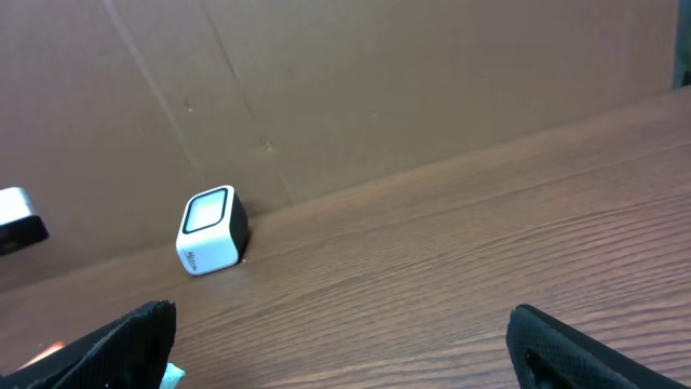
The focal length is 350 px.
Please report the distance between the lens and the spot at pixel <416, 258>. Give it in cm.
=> 40.0cm
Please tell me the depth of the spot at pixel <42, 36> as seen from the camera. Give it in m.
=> 0.545m
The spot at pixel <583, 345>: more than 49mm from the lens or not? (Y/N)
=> Y
